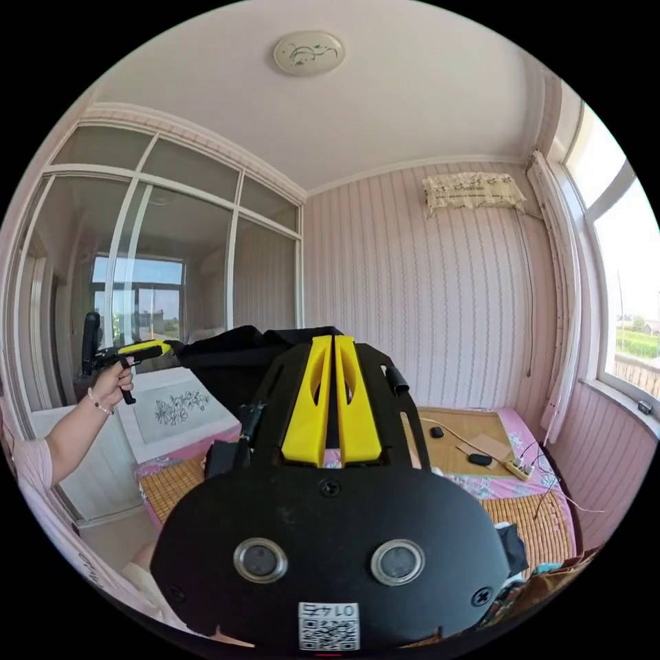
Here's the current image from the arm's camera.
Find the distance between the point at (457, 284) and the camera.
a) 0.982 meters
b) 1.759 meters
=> b
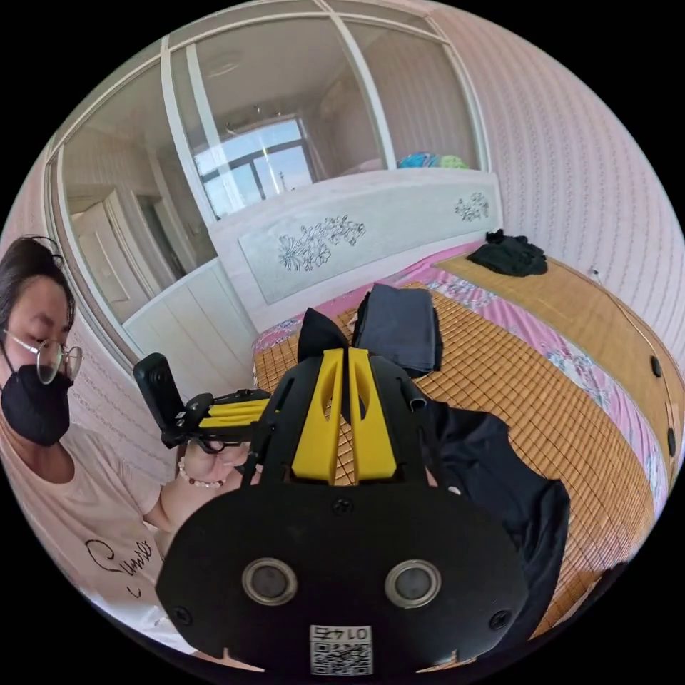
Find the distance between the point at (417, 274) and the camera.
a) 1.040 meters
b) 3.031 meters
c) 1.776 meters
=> a
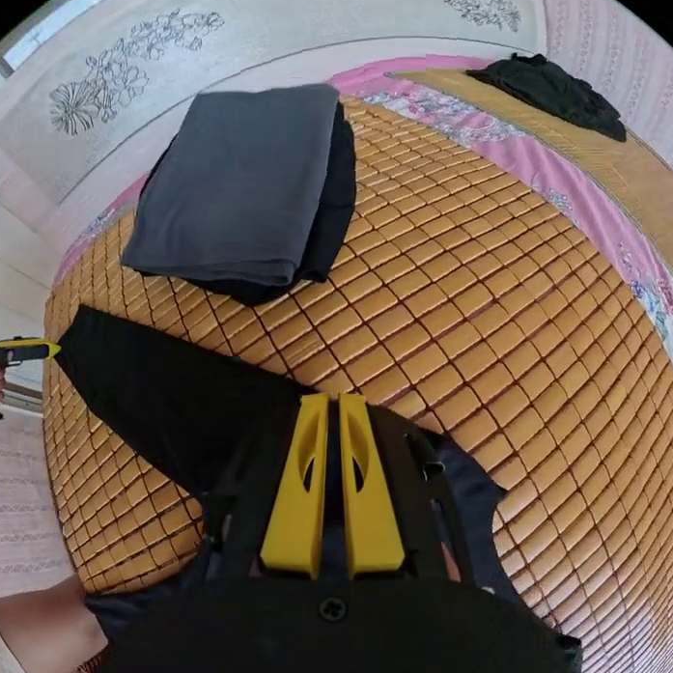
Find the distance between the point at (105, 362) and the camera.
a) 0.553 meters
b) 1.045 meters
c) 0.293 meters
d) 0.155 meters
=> c
